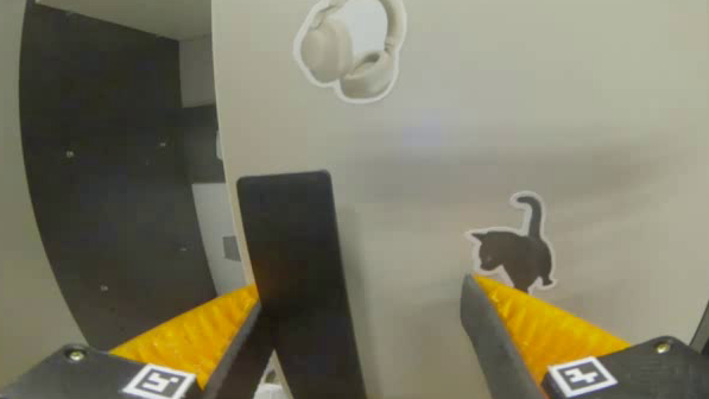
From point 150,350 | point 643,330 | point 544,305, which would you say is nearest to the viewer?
point 150,350

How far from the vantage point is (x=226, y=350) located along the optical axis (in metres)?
0.104

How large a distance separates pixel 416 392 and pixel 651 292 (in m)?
0.130

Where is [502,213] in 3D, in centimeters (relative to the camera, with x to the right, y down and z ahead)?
(5.9, 0.8, 14.4)

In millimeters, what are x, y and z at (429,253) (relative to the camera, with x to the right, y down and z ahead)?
(30, 26, 153)

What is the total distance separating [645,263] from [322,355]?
15.1 centimetres

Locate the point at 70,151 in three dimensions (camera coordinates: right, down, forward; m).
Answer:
(-0.277, -0.036, 0.295)

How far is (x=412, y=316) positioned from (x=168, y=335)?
10.0cm

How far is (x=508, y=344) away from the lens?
4.04 inches

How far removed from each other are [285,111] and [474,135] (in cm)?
7.5

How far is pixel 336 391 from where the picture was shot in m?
0.146

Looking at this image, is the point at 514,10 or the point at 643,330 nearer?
the point at 514,10

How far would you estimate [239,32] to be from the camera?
14.0 cm

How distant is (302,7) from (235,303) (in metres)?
0.134

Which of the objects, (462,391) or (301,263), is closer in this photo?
(301,263)

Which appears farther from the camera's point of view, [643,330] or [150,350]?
[643,330]

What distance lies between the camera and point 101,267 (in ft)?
1.085

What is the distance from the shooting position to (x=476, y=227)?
147 mm

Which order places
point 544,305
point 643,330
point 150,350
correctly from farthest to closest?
point 643,330 → point 544,305 → point 150,350

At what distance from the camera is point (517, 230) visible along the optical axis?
14.5 cm

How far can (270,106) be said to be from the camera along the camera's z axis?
0.477ft

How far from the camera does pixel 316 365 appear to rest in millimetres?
142

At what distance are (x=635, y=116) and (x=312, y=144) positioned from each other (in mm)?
137
